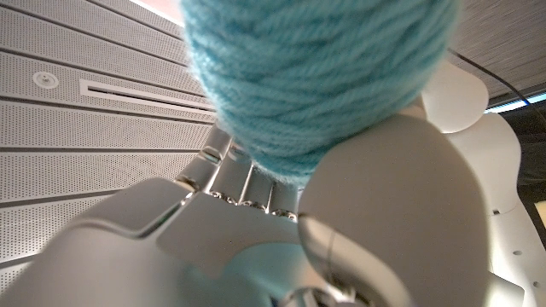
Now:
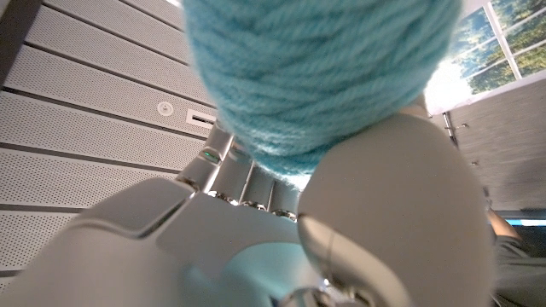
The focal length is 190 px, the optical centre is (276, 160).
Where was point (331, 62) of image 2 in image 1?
moved
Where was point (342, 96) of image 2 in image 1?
moved
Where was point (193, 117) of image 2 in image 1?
[89, 88]
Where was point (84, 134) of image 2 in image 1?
out of view
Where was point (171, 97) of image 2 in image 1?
[52, 66]
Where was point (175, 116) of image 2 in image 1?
[63, 88]
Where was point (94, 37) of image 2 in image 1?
out of view
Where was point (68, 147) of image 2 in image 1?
out of view
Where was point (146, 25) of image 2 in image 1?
out of view
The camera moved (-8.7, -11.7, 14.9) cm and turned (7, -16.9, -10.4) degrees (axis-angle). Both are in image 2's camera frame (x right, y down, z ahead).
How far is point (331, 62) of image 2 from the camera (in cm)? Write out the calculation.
In image 1: it moved, so can't triangulate
Depth by eye ~ 6.1 cm
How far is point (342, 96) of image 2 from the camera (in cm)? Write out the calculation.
In image 1: it moved, so can't triangulate
Depth by eye ~ 6.4 cm
